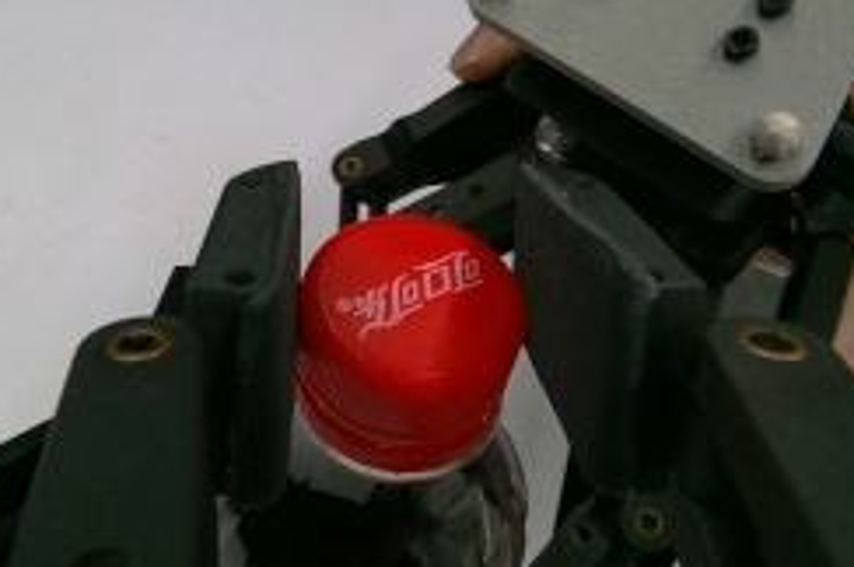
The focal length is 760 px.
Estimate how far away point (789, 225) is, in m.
0.151
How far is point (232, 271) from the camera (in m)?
0.084
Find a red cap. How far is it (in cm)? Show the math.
Position in the image: (411, 295)
Edges: (405, 474), (417, 219)
Apparent size = √((417 − 405)² + (474 − 219)²) = 255 px
Real size ≈ 3.5 cm
Distance from the camera = focal length × real size / apparent size = 760 × 3.5 / 255 = 10.4 cm
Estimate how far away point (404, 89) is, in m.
0.428
